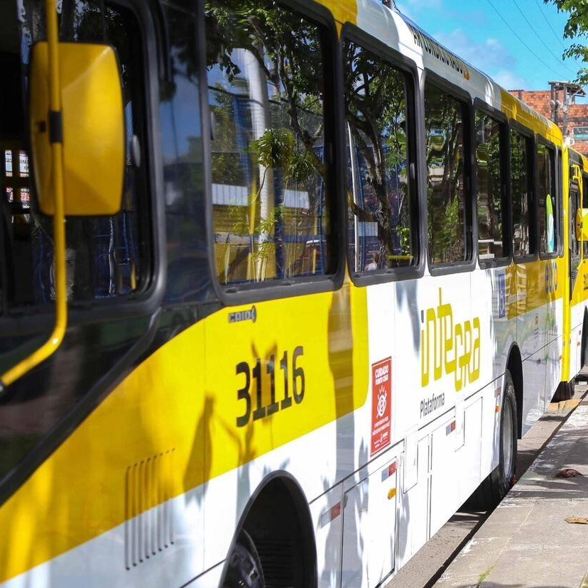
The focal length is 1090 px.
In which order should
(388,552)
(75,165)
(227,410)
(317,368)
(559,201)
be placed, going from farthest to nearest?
(559,201)
(388,552)
(317,368)
(227,410)
(75,165)

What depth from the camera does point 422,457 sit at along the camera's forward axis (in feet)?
19.1

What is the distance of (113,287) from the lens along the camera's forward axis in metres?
2.92

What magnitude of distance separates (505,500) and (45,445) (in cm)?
586

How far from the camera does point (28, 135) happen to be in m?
2.55

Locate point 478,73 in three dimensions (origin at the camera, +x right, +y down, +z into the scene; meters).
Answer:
(1.27, -1.53, 7.51)

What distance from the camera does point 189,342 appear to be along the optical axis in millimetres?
3180

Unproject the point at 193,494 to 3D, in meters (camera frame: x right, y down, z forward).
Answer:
(-0.29, 0.59, 3.18)

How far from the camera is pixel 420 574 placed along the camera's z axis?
7.08m

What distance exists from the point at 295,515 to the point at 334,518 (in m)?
0.39

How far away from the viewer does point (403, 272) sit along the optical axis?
5.55 metres

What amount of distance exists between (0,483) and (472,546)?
492 centimetres

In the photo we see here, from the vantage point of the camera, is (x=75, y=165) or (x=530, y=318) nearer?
(x=75, y=165)

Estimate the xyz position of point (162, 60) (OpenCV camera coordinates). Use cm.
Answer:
(-38, -67, 314)

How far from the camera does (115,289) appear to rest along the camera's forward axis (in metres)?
2.92

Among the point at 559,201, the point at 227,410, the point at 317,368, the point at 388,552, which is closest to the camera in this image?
the point at 227,410

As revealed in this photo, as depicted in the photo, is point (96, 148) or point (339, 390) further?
point (339, 390)

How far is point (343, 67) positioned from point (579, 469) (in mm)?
5228

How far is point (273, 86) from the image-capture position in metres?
4.01

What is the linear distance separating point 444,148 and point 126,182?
383cm

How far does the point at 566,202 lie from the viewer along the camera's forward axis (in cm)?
1225

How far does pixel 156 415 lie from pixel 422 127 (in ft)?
11.3

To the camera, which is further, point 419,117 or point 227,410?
point 419,117
